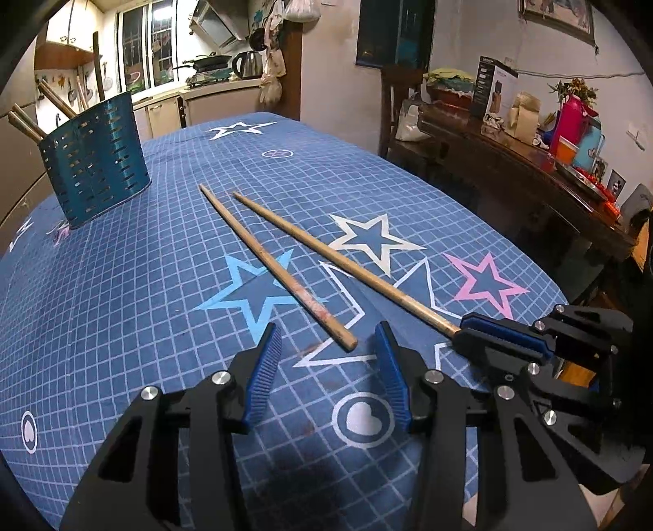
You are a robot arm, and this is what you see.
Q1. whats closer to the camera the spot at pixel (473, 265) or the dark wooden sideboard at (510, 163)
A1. the spot at pixel (473, 265)

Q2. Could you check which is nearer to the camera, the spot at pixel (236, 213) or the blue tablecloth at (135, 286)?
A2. the blue tablecloth at (135, 286)

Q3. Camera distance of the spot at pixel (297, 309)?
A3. about 14.1 centimeters

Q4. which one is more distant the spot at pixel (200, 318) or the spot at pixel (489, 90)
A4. the spot at pixel (489, 90)

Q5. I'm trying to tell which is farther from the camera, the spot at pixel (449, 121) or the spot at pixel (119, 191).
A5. the spot at pixel (449, 121)

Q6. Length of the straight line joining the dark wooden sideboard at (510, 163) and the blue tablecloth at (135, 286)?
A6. about 80.2 centimeters

